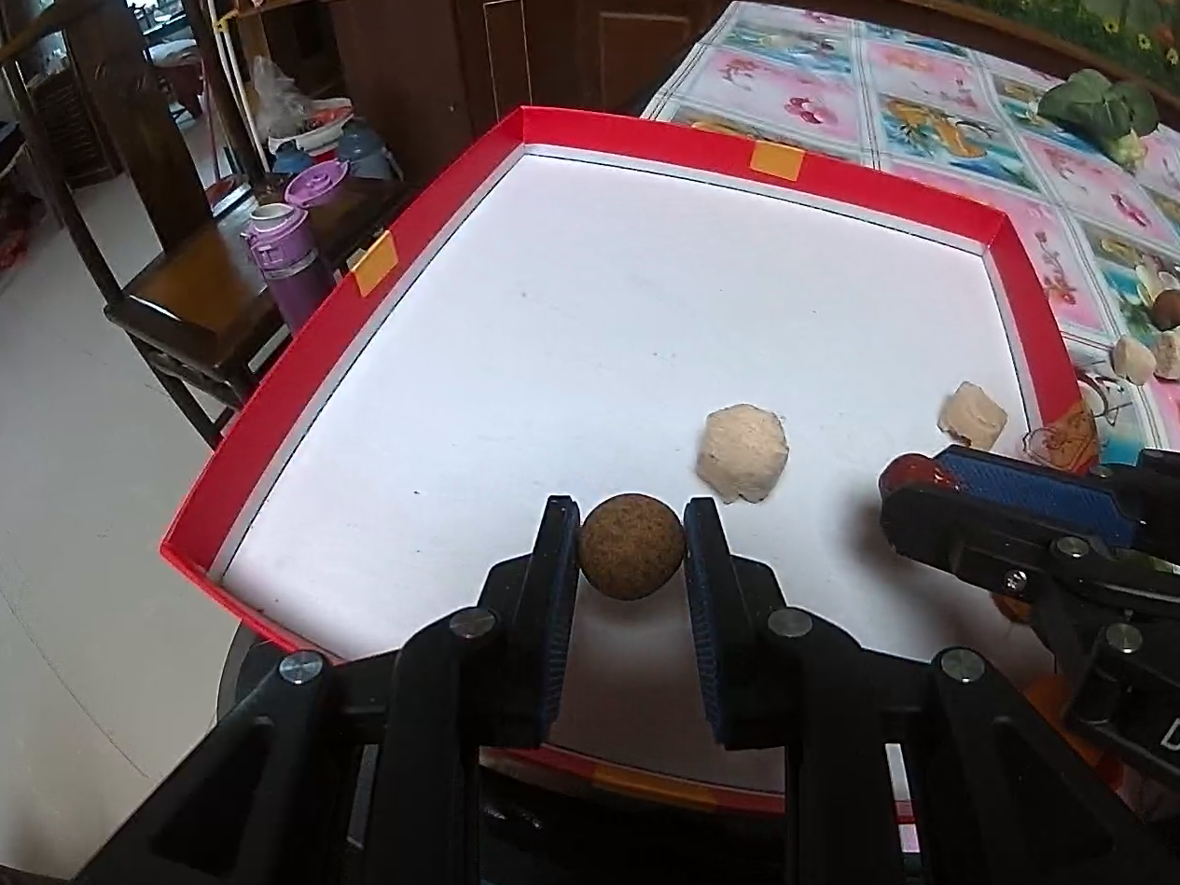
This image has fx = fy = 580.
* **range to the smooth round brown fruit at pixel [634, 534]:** 0.110 meters
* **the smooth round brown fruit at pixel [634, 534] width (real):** 0.023 meters
